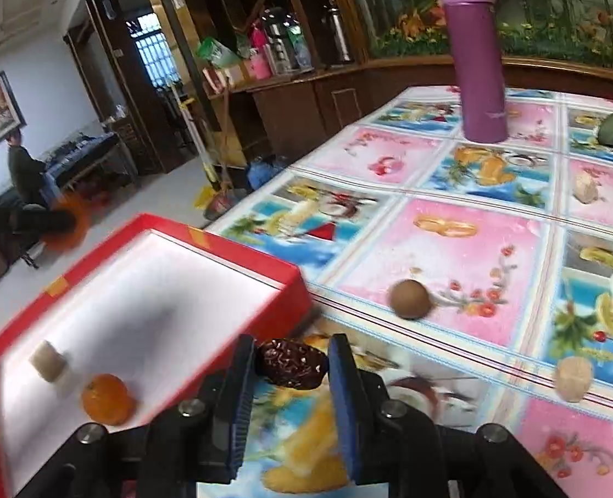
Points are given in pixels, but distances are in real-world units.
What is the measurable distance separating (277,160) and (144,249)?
139.2 cm

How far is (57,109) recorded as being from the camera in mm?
3466

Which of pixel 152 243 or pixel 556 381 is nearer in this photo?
pixel 556 381

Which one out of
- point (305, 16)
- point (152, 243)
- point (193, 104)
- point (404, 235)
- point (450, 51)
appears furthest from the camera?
point (193, 104)

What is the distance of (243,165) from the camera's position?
2.149 m

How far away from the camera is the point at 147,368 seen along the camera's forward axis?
7.53 inches

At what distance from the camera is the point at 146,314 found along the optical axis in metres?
0.239

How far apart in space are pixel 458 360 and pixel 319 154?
0.312 metres

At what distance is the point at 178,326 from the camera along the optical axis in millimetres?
218

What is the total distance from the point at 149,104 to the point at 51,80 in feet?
6.493

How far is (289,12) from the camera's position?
57.40 inches

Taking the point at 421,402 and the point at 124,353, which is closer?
the point at 421,402

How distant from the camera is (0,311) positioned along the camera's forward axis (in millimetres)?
2124

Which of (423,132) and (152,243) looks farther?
(423,132)

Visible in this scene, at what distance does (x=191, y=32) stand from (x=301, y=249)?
201.7 centimetres

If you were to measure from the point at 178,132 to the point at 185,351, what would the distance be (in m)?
4.093

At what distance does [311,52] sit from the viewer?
1403 mm

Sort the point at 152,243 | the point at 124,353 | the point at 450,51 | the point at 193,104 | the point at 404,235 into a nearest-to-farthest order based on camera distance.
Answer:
1. the point at 124,353
2. the point at 404,235
3. the point at 152,243
4. the point at 450,51
5. the point at 193,104

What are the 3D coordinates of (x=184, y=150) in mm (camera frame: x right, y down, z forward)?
(-1435, -1185, 3713)

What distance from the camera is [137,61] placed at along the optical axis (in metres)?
2.860

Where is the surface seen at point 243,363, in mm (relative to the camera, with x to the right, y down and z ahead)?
(-19, 35, 97)

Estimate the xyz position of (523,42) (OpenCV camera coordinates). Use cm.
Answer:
(78.1, -74.0, 85.3)

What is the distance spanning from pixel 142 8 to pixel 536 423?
5962mm
